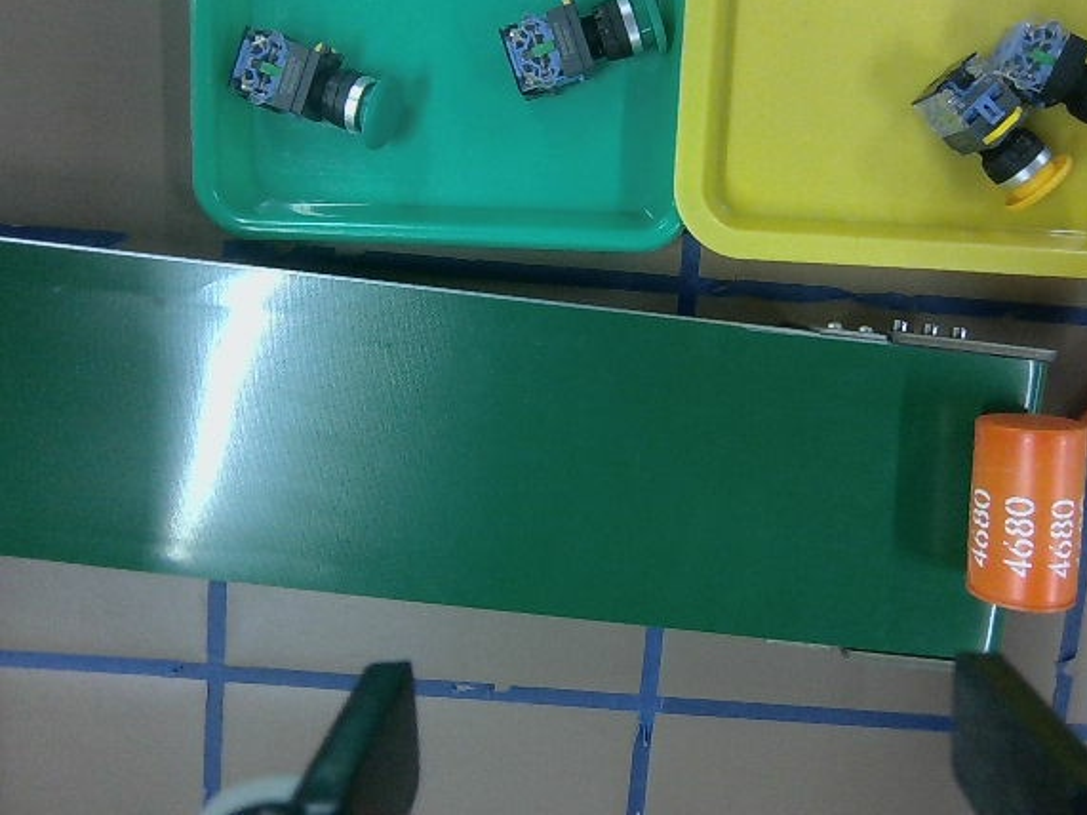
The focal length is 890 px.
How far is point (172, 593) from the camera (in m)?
0.494
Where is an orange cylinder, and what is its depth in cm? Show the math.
Pixel: (1030, 457)
Edges: (1020, 611), (1033, 415)
Apparent span = √((1033 − 1020)² + (611 − 415)²) = 196 px
Actual span ≈ 8.8 cm
Distance from the camera = focal length × actual span / apparent span = 890 × 8.8 / 196 = 40.0 cm
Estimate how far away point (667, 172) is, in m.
0.456
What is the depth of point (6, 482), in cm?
41.0
